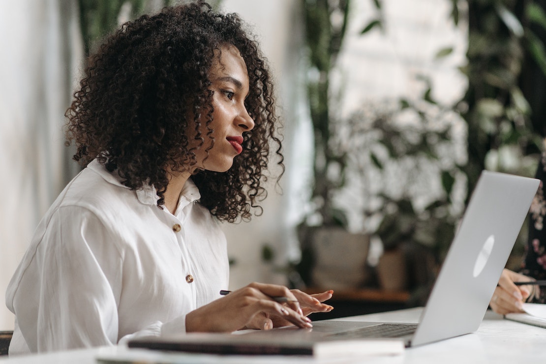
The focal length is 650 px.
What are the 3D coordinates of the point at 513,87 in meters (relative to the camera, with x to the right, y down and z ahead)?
(1.13, -0.44, 3.05)

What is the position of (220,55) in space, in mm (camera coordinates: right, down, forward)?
(-121, -291, 1497)

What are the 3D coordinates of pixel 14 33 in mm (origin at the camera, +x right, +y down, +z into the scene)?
(-865, -497, 2180)

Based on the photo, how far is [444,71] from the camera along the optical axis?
416 centimetres

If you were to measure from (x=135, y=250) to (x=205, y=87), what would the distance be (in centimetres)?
41

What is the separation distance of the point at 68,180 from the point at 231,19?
42.6 inches

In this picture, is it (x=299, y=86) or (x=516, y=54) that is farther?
(x=299, y=86)

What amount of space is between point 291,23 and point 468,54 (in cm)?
107

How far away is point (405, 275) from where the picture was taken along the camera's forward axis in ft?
10.9

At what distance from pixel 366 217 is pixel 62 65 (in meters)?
1.75

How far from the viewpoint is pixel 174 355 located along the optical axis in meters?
0.80

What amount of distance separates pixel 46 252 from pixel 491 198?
2.60 feet

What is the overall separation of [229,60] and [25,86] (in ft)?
3.35

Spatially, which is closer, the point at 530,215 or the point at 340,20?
the point at 530,215

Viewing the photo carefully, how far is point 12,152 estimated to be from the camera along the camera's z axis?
219cm

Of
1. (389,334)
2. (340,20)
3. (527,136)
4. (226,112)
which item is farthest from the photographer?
(340,20)

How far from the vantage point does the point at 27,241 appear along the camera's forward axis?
228 centimetres

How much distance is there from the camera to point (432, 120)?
10.9 ft

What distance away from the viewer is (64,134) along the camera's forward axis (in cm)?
234

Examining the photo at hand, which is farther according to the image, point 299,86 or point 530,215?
point 299,86

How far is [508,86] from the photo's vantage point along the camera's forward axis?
120 inches

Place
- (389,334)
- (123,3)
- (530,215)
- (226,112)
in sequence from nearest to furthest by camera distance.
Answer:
(389,334)
(226,112)
(530,215)
(123,3)

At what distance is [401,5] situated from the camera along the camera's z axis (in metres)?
4.01
